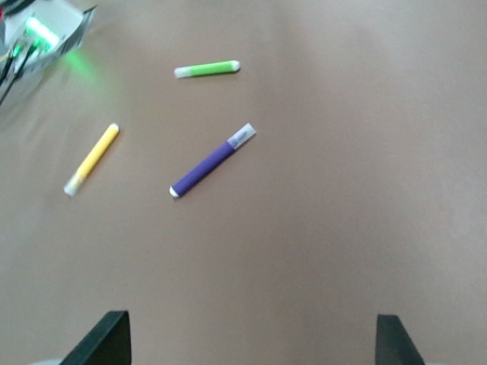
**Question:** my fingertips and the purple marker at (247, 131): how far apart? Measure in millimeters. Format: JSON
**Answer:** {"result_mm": 385}

